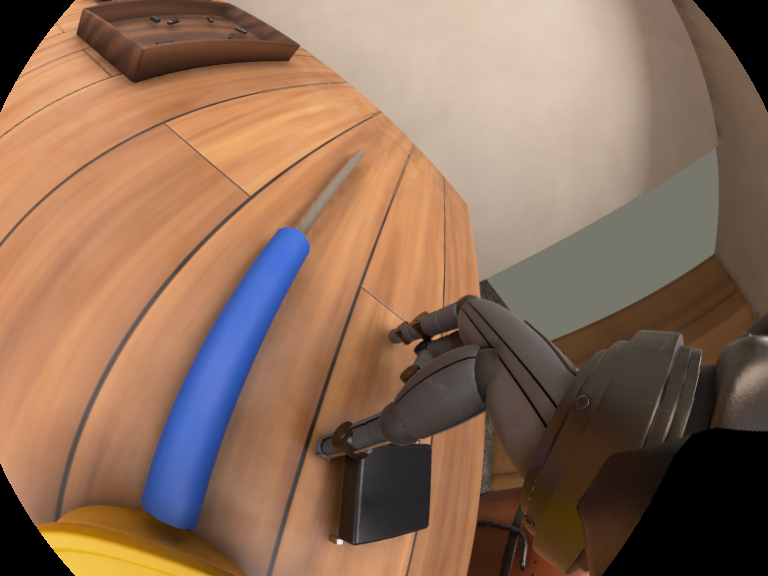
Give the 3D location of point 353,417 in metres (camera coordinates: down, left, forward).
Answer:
(0.076, 0.018, 0.135)

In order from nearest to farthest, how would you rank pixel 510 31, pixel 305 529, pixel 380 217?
pixel 305 529, pixel 380 217, pixel 510 31

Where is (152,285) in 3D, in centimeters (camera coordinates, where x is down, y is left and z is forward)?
(-0.1, 10.8, 8.4)

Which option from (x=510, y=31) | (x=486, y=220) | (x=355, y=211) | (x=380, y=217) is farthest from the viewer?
(x=486, y=220)

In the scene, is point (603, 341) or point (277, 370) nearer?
point (277, 370)

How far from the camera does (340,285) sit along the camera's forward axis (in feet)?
0.566

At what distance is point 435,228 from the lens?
34.2 cm

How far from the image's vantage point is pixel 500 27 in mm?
508

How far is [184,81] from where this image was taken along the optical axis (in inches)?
4.88

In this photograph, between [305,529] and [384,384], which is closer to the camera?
[305,529]

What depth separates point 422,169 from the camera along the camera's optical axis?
1.418 ft

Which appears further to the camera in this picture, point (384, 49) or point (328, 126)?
point (384, 49)

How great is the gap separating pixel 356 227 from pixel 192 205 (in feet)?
0.437

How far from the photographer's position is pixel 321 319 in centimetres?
15.0

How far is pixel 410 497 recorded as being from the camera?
11.0 cm

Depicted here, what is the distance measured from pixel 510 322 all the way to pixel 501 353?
0.054ft

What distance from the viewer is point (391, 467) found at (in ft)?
0.370

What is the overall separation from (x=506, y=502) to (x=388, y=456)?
500 mm

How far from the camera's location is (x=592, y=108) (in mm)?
609

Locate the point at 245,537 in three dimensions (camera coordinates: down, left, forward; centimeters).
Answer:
(11.1, 6.2, 6.1)

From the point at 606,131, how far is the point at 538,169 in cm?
40.9

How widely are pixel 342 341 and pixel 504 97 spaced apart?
3.549ft

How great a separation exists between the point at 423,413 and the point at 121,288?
0.137 meters
